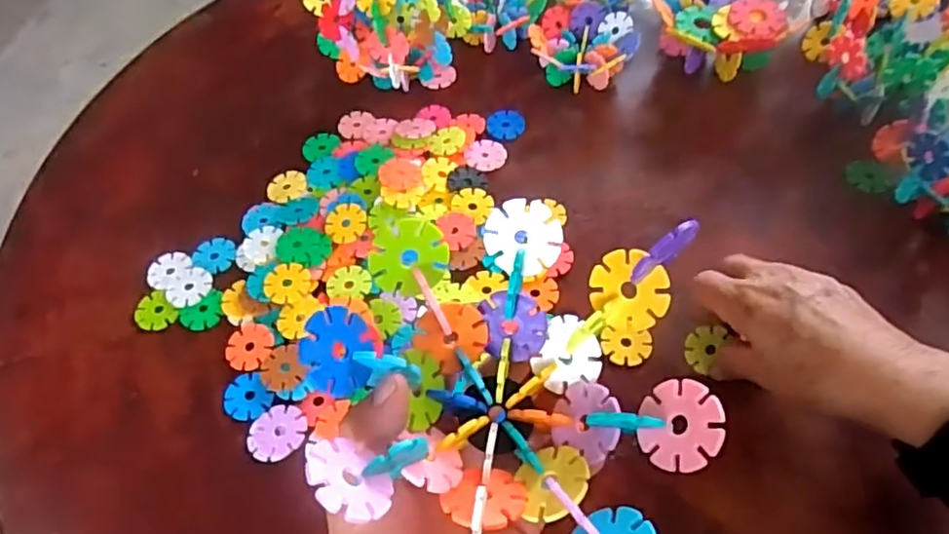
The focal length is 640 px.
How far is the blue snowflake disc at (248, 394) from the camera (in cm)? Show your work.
Opposite edges: (225, 414), (263, 383)
Physical size ~ 3.1 cm
Size in the image = sqrt((263 - 225)**2 + (414 - 383)**2) = 49 px
Distance from the camera = focal length * physical size / size in the image = 640 * 3.1 / 49 = 40.5 cm
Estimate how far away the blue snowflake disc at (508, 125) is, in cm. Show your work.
Opposite edges: (485, 126), (525, 126)
Physical size ~ 3.4 cm
Size in the image = 525 - 485 = 40 px
Distance from the camera = focal length * physical size / size in the image = 640 * 3.4 / 40 = 54.4 cm
